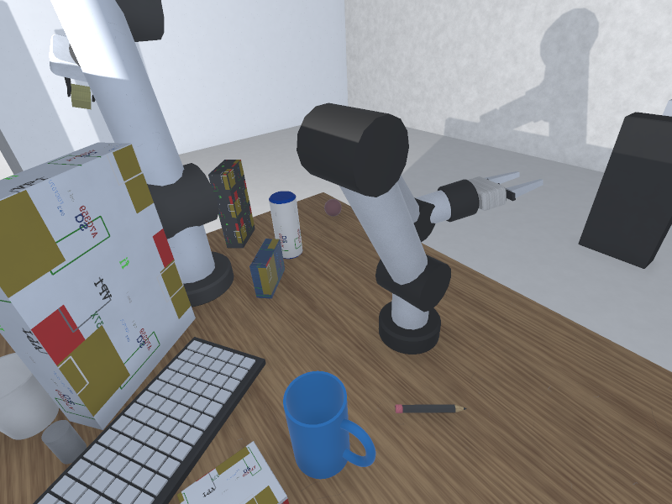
Q1. If I'm looking through this camera, how far away is the can at column 286, row 223?
A1. 28.0 in

Q2. Need depth of the cube at column 81, row 97 from the camera.
A2. 29.2 in

Q3. How far apart, point to point, are the point at column 548, row 441 and the cube at column 81, row 97?
A3. 38.9 in

Q4. what depth is the ball at column 333, row 207 at
A4. 34.7 in

Q5. What's the depth of the cylinder at column 64, row 441 in this frame?
A5. 16.2 in

Q6. The point at column 118, row 408 closer than 10 in to the lens?
A6. No

